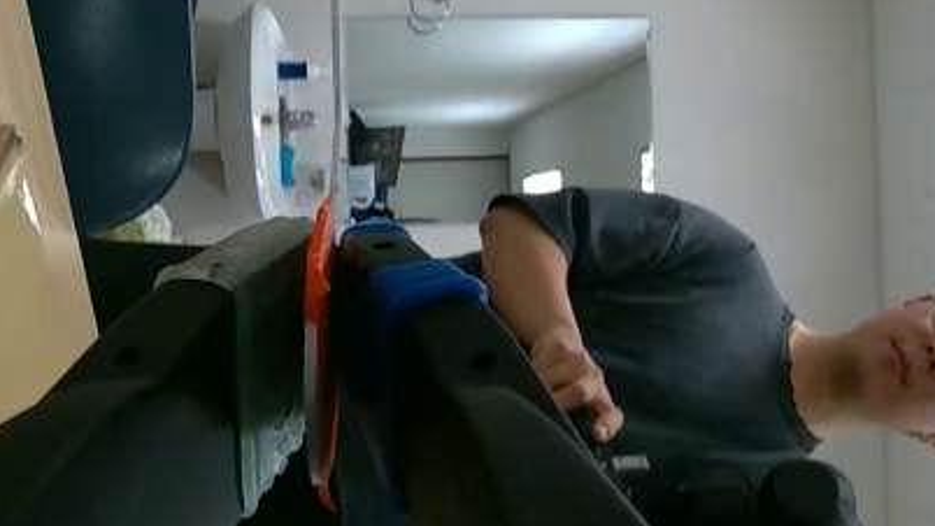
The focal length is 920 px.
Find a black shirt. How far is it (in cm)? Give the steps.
Position in the image: (680, 310)
Edge pixels: (607, 189), (752, 483)
Size in the image = √((752 - 607)² + (483 - 189)²) = 328 px
Actual size ≈ 38.3 cm
Depth = focal length × actual size / size in the image = 920 × 38.3 / 328 = 107.4 cm
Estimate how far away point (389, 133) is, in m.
3.017
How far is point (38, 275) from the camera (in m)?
0.193
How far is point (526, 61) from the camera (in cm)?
289.4
